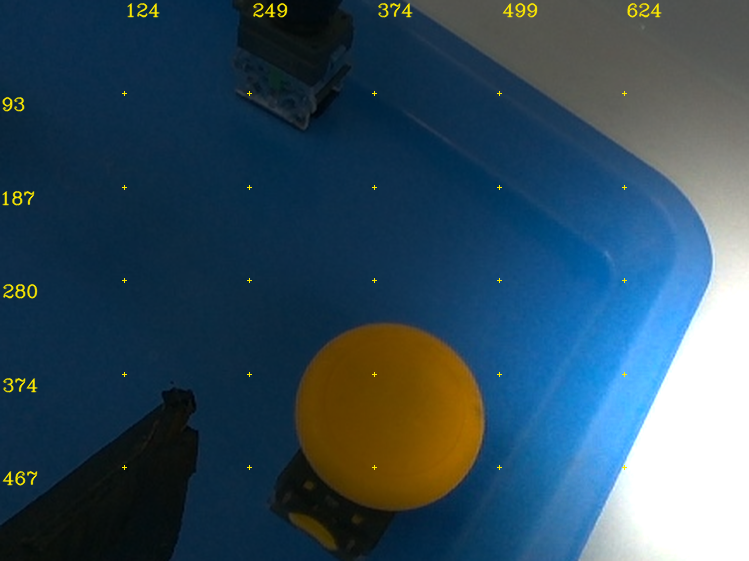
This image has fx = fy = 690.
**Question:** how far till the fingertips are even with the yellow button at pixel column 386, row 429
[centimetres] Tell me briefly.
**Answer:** 2.5 cm from the fingertips.

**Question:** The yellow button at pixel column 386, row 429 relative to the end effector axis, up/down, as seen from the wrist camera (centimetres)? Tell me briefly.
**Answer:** 2.4 cm down in the tool frame.

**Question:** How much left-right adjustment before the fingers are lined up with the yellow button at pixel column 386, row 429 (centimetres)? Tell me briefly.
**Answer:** 1.4 cm left, roughly.

